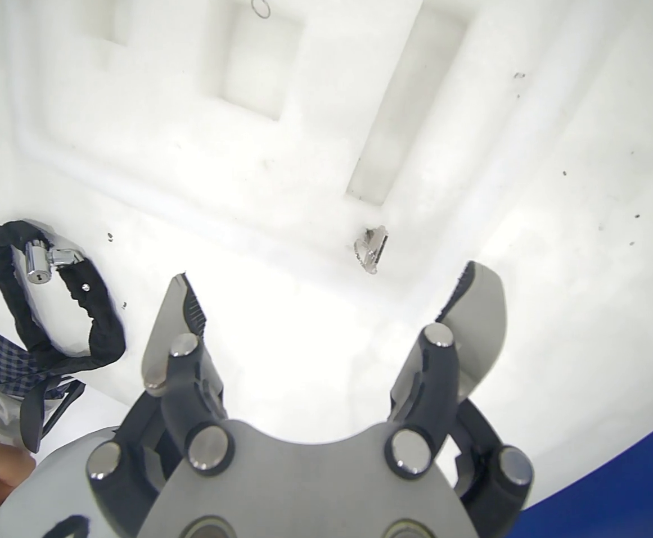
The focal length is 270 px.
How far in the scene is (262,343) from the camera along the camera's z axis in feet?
0.881

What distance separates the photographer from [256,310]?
25.0cm

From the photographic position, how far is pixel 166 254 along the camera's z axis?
0.240 metres

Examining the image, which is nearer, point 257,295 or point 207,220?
point 207,220

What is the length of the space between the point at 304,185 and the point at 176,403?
0.413 ft

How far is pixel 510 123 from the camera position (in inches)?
4.80

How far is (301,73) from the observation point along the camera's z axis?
132mm

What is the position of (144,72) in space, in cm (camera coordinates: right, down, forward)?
(-10.6, -11.5, 14.3)

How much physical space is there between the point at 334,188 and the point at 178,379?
0.121 metres

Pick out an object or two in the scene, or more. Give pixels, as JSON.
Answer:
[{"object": "key", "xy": [372, 249]}]

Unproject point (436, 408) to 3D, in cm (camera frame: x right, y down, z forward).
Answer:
(2.8, 3.6, 6.9)

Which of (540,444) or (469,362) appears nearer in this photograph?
(469,362)

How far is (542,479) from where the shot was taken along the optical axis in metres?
0.287

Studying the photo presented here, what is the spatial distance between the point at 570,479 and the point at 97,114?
0.557m

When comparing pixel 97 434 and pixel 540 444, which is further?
pixel 97 434

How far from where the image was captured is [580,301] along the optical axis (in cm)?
18.8

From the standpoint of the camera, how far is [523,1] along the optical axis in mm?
100

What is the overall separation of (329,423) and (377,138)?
0.300 metres
